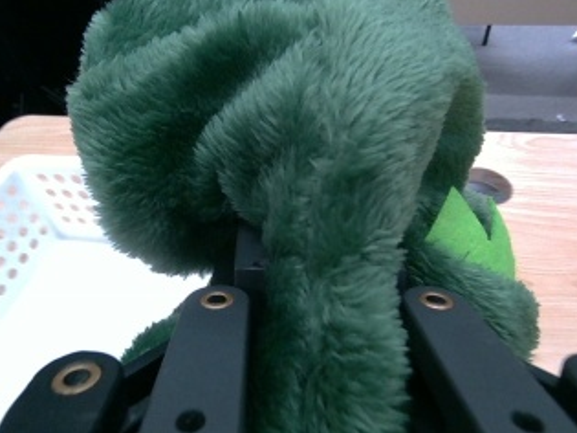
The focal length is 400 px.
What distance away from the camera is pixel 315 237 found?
71mm

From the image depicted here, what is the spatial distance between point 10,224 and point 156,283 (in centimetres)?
12.1

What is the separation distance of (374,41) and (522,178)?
0.36 metres

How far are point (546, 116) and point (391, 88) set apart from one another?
175.9cm

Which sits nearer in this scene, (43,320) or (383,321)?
(383,321)

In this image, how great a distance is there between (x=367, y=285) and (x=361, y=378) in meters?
0.01

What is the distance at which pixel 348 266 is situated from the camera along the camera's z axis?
0.07m

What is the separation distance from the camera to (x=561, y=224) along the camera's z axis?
34.0 cm

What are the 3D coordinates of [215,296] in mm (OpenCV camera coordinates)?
(-14, 15, 76)

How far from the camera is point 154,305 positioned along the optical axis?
299 mm

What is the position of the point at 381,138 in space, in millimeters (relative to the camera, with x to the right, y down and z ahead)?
(16, -13, 68)

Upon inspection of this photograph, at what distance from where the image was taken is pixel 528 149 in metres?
0.40

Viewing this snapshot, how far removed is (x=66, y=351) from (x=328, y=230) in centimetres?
28.1

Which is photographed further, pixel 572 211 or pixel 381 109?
pixel 572 211

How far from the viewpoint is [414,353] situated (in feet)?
0.23

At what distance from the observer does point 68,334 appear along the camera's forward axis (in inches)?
11.22

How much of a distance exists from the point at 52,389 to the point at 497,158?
16.75 inches

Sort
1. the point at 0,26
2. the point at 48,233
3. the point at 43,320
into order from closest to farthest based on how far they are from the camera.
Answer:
the point at 43,320, the point at 48,233, the point at 0,26

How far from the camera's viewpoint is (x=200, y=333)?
0.07m

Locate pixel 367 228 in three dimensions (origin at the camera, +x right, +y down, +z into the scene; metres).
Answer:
(0.014, 0.002, 0.070)

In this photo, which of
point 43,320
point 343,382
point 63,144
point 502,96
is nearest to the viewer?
point 343,382

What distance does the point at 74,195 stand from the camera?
0.31 m

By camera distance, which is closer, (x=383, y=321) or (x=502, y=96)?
(x=383, y=321)
